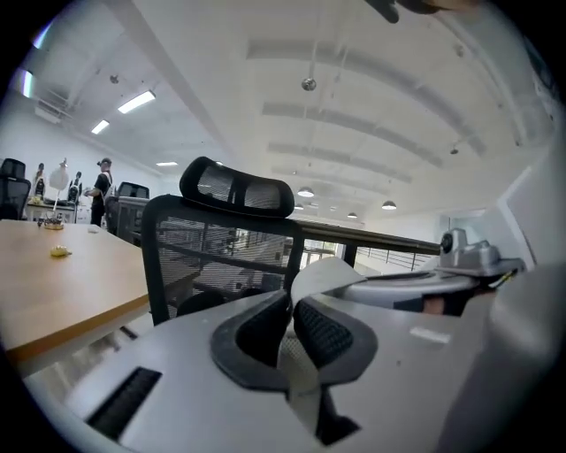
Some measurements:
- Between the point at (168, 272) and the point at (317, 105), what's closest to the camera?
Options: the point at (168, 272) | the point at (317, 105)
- the point at (168, 272)
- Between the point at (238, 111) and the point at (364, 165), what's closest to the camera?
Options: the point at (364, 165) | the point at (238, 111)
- the point at (238, 111)
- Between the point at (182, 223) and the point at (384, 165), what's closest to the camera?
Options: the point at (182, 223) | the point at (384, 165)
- the point at (182, 223)
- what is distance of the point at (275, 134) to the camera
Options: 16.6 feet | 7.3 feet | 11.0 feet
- 11.0 feet
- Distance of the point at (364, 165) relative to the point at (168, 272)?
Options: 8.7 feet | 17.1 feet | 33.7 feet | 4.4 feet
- 17.1 feet
